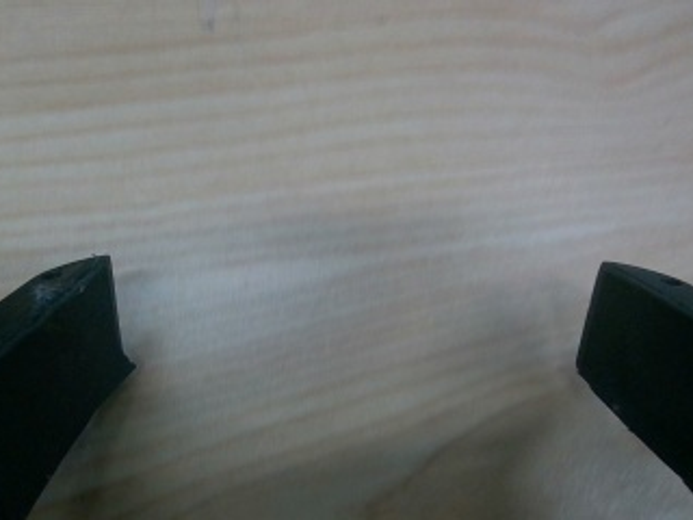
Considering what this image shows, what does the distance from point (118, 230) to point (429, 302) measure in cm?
7.5

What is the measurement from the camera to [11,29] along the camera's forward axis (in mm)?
134

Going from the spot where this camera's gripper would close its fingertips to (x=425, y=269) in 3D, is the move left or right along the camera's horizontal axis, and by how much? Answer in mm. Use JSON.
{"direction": "right", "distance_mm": 19}

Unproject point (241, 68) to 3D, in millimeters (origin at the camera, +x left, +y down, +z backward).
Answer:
(31, -56, -136)

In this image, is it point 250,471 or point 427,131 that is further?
point 427,131

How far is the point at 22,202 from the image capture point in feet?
0.357

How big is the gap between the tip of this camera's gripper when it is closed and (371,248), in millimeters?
12

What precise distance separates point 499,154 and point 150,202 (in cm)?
9.3

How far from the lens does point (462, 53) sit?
0.148 metres

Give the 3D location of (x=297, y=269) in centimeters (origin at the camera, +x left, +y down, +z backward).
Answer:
(1.2, 0.2, -10.9)

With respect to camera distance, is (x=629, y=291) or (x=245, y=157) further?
(x=245, y=157)

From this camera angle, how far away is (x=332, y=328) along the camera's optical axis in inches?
4.10

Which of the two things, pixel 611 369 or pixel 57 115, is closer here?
pixel 611 369

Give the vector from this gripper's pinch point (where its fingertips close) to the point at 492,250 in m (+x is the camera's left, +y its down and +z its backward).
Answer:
(-0.036, -0.010, -0.004)

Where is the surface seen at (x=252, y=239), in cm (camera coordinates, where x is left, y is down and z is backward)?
(2.3, -0.5, -11.1)

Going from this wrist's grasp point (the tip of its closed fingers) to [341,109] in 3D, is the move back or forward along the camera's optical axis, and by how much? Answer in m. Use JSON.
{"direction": "forward", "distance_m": 0.019}

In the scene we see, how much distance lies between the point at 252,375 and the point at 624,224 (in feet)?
0.329

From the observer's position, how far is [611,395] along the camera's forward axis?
8.6 centimetres

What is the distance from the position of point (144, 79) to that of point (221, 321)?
7.8cm

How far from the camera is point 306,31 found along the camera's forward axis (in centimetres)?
14.6

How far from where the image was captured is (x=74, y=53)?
13.2cm

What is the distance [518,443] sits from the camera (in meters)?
0.098

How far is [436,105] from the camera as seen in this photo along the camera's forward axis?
13.7 centimetres

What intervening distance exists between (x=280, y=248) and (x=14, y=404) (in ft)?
0.212

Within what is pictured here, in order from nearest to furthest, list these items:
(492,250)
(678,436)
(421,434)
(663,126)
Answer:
1. (678,436)
2. (421,434)
3. (492,250)
4. (663,126)

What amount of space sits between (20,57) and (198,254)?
8.7 cm

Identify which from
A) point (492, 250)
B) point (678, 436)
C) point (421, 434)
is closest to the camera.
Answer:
point (678, 436)
